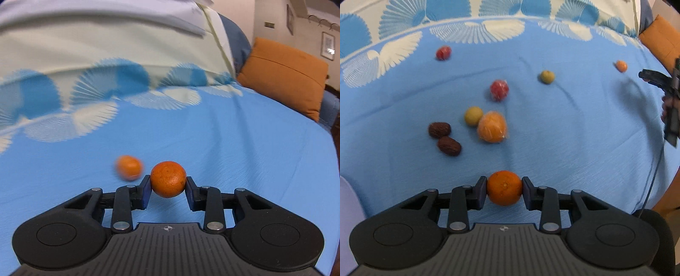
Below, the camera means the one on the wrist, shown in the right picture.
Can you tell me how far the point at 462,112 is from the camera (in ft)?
0.69

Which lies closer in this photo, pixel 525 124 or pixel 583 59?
pixel 525 124

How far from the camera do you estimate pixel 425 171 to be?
167 millimetres

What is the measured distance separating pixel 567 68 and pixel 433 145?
28.4 cm

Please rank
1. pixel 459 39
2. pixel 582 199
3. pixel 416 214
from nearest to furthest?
1. pixel 416 214
2. pixel 582 199
3. pixel 459 39

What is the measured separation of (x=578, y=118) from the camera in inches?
8.85

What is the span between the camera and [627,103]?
266mm

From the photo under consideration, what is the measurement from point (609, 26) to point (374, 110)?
98.0 cm

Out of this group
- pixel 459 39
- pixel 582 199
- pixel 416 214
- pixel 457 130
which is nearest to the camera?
pixel 416 214

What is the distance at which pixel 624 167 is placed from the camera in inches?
7.66

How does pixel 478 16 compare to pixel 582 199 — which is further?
pixel 478 16

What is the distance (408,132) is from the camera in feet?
0.62

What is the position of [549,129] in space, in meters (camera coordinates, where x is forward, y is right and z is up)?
(0.210, 0.060, 0.017)

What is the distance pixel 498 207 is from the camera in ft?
0.52

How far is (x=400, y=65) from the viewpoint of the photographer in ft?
0.82

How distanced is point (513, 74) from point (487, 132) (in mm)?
137

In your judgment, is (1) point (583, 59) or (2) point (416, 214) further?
(1) point (583, 59)

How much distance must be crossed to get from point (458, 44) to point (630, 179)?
1.380ft

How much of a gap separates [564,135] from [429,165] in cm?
17.9

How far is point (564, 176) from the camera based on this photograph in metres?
0.18

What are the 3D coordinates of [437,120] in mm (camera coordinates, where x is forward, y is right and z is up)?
(201, -92, 30)

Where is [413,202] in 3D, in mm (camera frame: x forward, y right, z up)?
(76, -54, -36)

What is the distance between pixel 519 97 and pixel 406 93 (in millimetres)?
186
